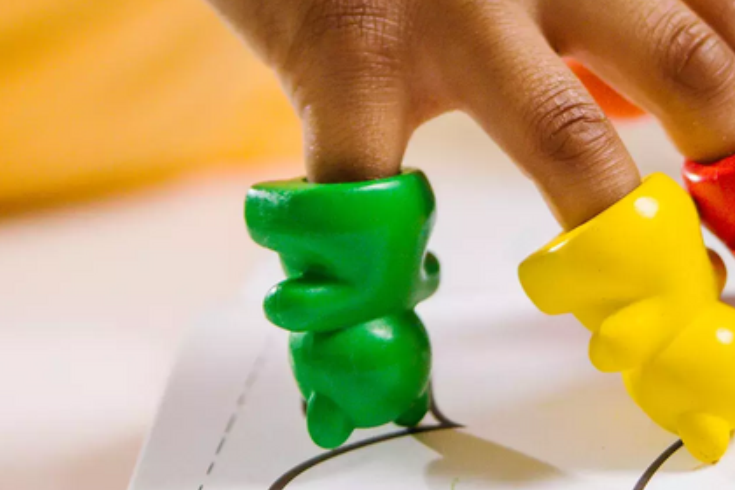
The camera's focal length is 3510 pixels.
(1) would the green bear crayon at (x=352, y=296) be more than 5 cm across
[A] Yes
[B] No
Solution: B
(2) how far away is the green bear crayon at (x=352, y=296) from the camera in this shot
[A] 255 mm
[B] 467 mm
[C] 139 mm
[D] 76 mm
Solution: B
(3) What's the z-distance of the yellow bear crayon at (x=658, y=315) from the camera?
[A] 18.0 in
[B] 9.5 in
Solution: A
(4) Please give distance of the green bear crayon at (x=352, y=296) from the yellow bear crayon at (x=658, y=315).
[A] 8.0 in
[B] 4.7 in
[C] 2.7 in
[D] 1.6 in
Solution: D
